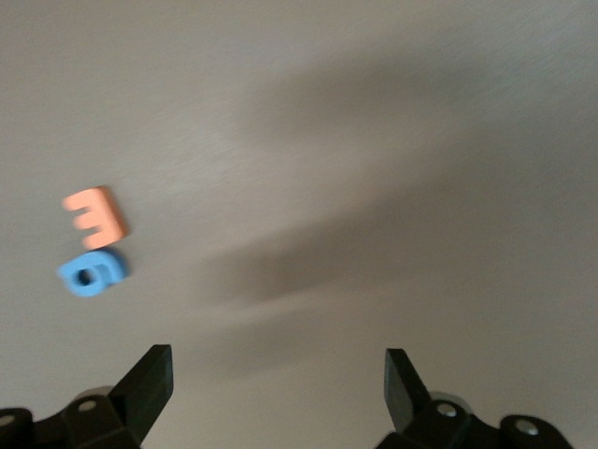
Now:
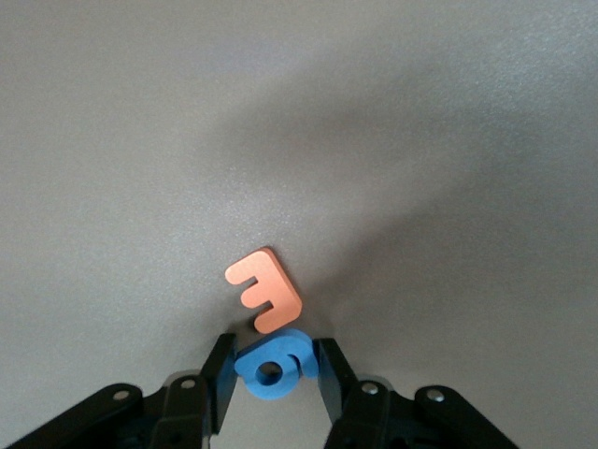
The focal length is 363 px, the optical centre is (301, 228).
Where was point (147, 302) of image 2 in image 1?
[3, 217]
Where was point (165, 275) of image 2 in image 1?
[19, 198]
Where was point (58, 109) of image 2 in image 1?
out of view
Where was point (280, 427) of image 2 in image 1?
[108, 323]
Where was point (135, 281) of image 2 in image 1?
out of view
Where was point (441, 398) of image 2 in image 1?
on the gripper
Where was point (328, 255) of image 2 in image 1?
[147, 198]
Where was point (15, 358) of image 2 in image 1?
out of view
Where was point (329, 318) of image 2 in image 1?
[146, 245]
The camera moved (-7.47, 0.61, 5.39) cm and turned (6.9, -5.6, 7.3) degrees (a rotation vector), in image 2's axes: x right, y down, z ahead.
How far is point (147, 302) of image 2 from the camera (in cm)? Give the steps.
In image 1: (3, 217)
Lens distortion: small
With the camera's turn undone = (3, 217) rotated by (-6.9, 5.6, -7.3) degrees = (59, 294)
Disparity in x = 59 - 147 = -88 px
Pixels from centre = 59 - 301 = -242 px
Depth = (focal length × move right - pixels from centre × move ahead) / disparity = (363 × (-7.47) - (-242) × 5.39) / (-88) = (-2711.61 - (-1304.38)) / (-88) = -1407.23 / (-88) = 16.0 cm
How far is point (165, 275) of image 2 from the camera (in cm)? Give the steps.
In image 1: (19, 198)
Lens distortion: small
With the camera's turn undone = (19, 198) rotated by (-6.9, 5.6, -7.3) degrees = (73, 274)
Disparity in x = 73 - 165 = -92 px
Pixels from centre = 73 - 301 = -228 px
Depth = (focal length × move right - pixels from centre × move ahead) / disparity = (363 × (-7.47) - (-228) × 5.39) / (-92) = (-2711.61 - (-1228.92)) / (-92) = -1482.69 / (-92) = 16.1 cm
